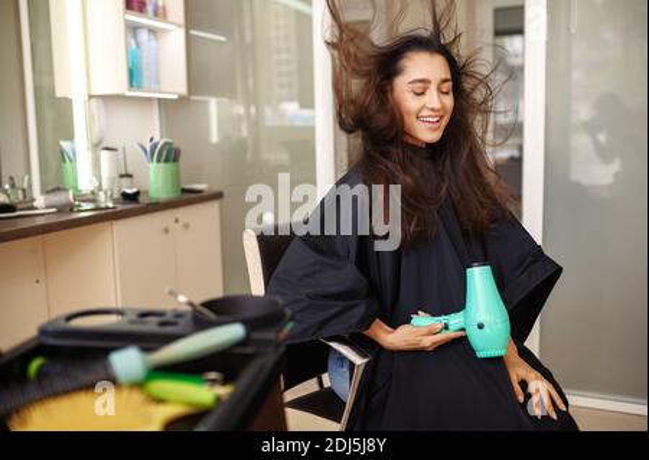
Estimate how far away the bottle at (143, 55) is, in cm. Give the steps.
Opposite edges: (141, 28), (144, 89)
True size ≈ 30.8 cm
Size in the image = √((144 - 141)² + (89 - 28)²) = 61 px
Focal length ≈ 630 px
Depth = focal length × true size / size in the image = 630 × 30.8 / 61 = 318.1 cm
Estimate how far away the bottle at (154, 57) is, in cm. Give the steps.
Opposite edges: (152, 31), (155, 91)
True size ≈ 30.7 cm
Size in the image = √((155 - 152)² + (91 - 31)²) = 60 px
Depth = focal length × true size / size in the image = 630 × 30.7 / 60 = 322.4 cm
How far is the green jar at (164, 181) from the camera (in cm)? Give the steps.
Opposite edges: (164, 162), (164, 199)
True size ≈ 17.4 cm
Size in the image = 199 - 162 = 37 px
Depth = focal length × true size / size in the image = 630 × 17.4 / 37 = 296.3 cm
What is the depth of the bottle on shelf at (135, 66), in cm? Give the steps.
Opposite edges: (133, 35), (135, 89)
True size ≈ 26.4 cm
Size in the image = √((135 - 133)² + (89 - 35)²) = 54 px
Depth = focal length × true size / size in the image = 630 × 26.4 / 54 = 308.0 cm
